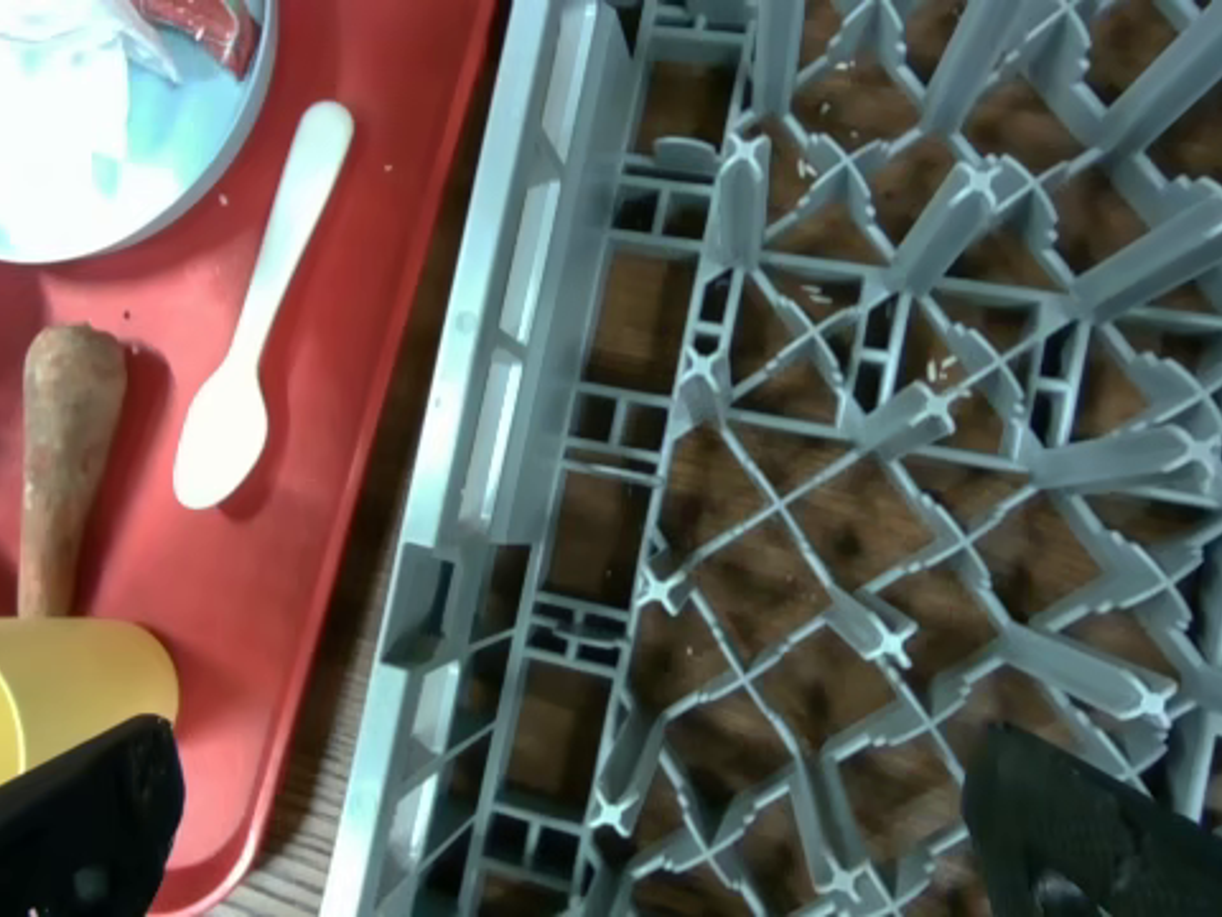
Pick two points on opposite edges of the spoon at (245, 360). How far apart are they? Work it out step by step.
Actual size ~ 15.8 cm
Edge pixels: (203, 509), (319, 102)
Size in the image = sqrt((319 - 203)**2 + (509 - 102)**2) = 423 px
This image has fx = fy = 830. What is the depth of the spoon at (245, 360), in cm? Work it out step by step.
Distance from the camera = focal length * actual size / size in the image = 830 * 15.8 / 423 = 31.0 cm
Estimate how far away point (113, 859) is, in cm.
8.2
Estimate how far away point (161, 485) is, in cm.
31.8
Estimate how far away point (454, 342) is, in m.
0.197
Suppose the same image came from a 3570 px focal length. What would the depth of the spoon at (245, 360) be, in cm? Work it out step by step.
Distance from the camera = focal length * actual size / size in the image = 3570 * 15.8 / 423 = 133.3 cm
